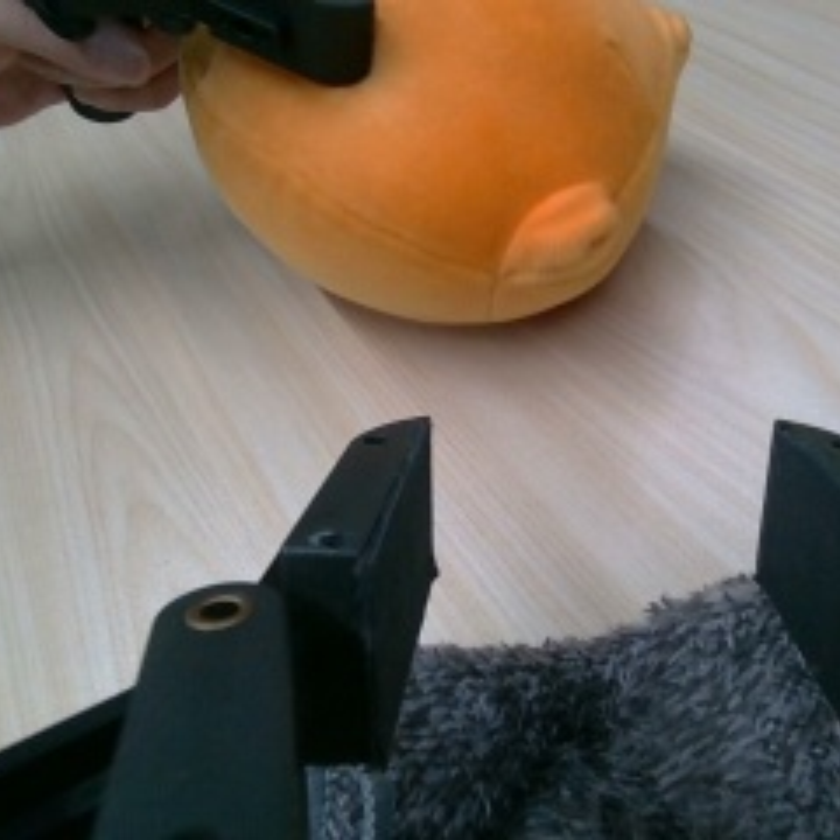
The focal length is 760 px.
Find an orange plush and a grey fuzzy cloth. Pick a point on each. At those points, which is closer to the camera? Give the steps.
Orange plush: at (439, 183), depth ≈ 18.7 cm
Grey fuzzy cloth: at (652, 729), depth ≈ 13.3 cm
Depths: 13.3 < 18.7
Answer: grey fuzzy cloth
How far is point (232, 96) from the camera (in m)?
0.196
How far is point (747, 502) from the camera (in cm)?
19.3
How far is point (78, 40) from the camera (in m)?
0.197
